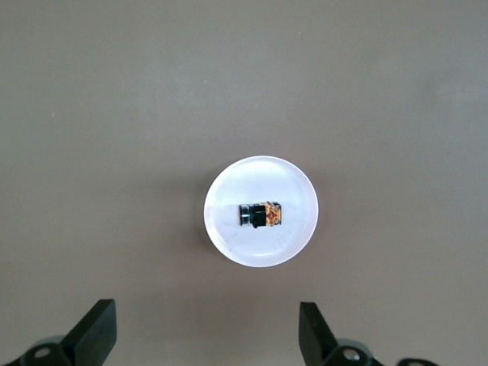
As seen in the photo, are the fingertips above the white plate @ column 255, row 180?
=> no
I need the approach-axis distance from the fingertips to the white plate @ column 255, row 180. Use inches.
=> ~13.9 inches
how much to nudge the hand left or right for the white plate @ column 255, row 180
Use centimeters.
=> 5.4 centimeters to the right
